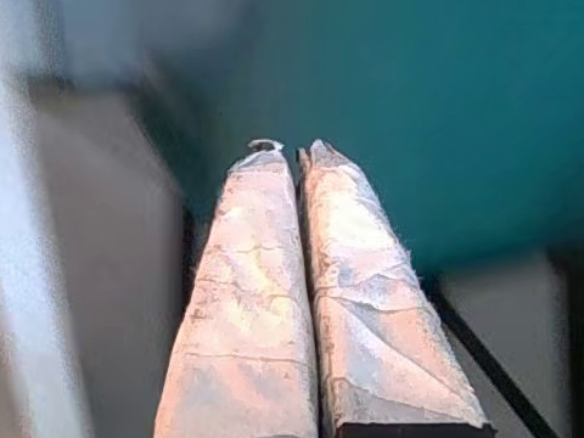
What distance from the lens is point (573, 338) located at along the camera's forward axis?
0.771 meters

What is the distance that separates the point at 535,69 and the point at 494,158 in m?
0.065

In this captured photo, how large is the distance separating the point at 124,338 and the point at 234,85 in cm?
92.0

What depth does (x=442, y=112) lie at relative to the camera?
47.3 cm

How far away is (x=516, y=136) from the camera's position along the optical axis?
1.668 ft

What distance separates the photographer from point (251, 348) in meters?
0.089

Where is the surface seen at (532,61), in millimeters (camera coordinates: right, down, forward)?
(138, -92, 470)

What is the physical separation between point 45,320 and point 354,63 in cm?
26.8

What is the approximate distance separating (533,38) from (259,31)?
155mm

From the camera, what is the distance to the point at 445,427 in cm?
8.0

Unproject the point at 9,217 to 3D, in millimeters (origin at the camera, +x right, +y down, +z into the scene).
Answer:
(-176, -1, 477)

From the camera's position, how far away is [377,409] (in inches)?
3.21

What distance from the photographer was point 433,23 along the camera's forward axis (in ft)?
1.410

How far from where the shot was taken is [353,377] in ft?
0.279

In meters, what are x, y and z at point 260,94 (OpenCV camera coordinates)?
(-0.020, -0.076, 0.478)

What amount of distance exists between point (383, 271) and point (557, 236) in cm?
53.3

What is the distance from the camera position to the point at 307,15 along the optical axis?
0.425 meters

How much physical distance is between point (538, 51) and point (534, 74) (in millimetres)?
16
